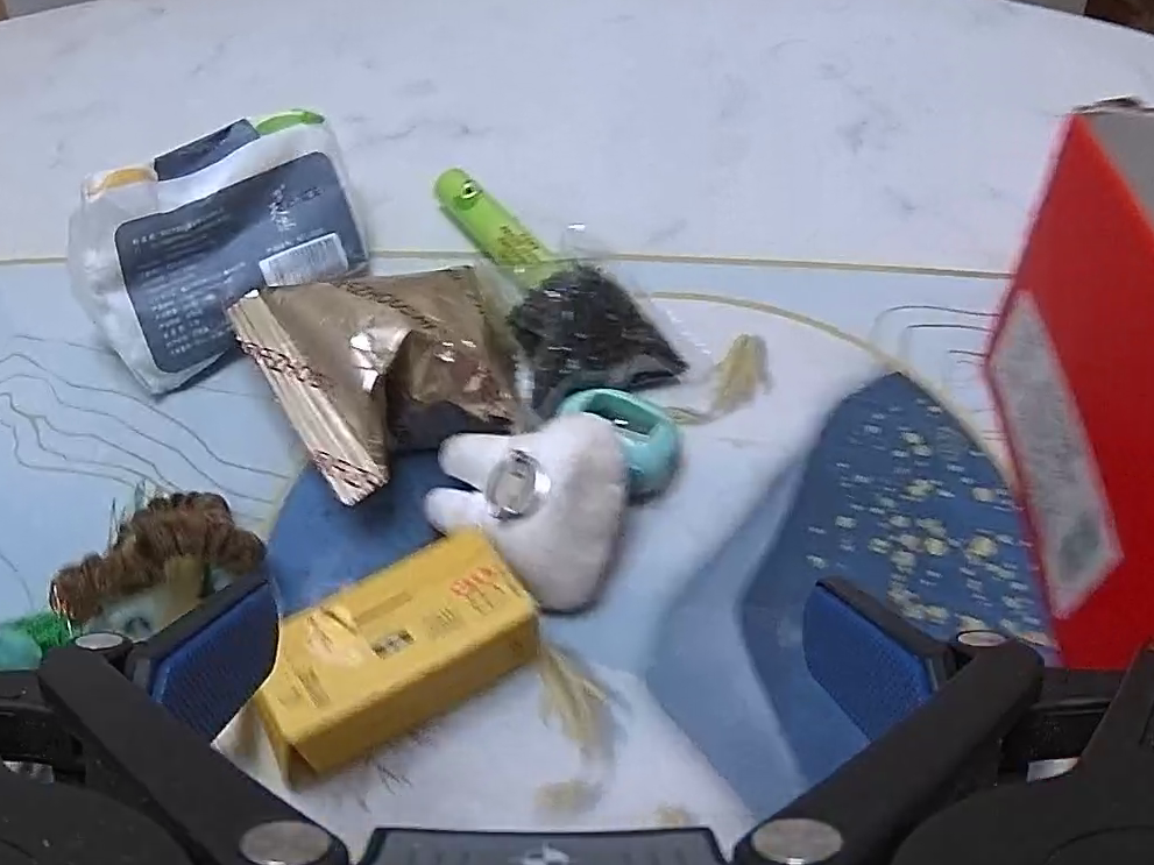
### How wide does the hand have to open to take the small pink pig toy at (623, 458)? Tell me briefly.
I can't see the small pink pig toy here.

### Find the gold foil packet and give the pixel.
(377, 361)

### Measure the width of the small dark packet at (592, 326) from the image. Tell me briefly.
For the small dark packet at (592, 326), the width is 47 millimeters.

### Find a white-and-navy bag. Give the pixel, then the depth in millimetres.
(213, 260), 305 millimeters

